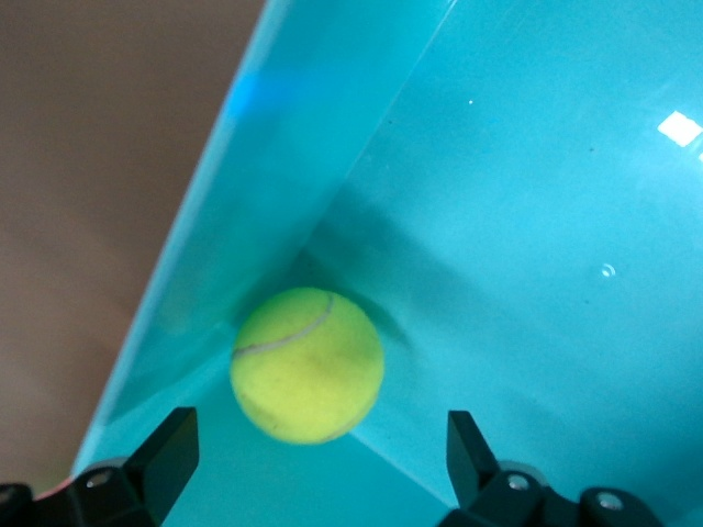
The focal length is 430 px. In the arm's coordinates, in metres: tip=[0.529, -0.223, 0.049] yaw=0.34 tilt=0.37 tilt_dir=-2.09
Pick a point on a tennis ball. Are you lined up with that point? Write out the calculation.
Tennis ball: at (305, 372)
Spot straight below the gripper: (326, 419)
Gap right in the picture ~ -0.008 m
Gap up in the picture ~ 0.020 m
Picture right, in the arm's axes = (cos(yaw), sin(yaw)) = (cos(0.34), sin(0.34)) = (0.943, 0.333)
Picture up, in the arm's axes = (-sin(yaw), cos(yaw)) = (-0.333, 0.943)
Move = gap right * picture right + gap up * picture up = -0.008 * (0.943, 0.333) + 0.020 * (-0.333, 0.943) = (-0.014, 0.016) m
Target = tip + move = (0.529, -0.223) + (-0.014, 0.016) = (0.515, -0.207) m
Length of the move = sqrt((-0.014)**2 + 0.016**2) = 0.021 m
Lined up (within 0.02 m)? 0.021 >= 0.02, so no
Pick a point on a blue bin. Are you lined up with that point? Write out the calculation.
Blue bin: at (479, 169)
Spot straight below the gripper: (326, 419)
Gap right in the picture ~ 0.048 m
Gap up in the picture ~ 0.091 m
Picture right, in the arm's axes = (cos(yaw), sin(yaw)) = (cos(0.34), sin(0.34)) = (0.943, 0.333)
Picture up, in the arm's axes = (-sin(yaw), cos(yaw)) = (-0.333, 0.943)
Move = gap right * picture right + gap up * picture up = 0.048 * (0.943, 0.333) + 0.091 * (-0.333, 0.943) = (0.015, 0.102) m
Target = tip + move = (0.529, -0.223) + (0.015, 0.102) = (0.544, -0.121) m
Length of the move = sqrt(0.015**2 + 0.102**2) = 0.103 m
Lined up (within 0.02 m)? 0.103 >= 0.02, so no
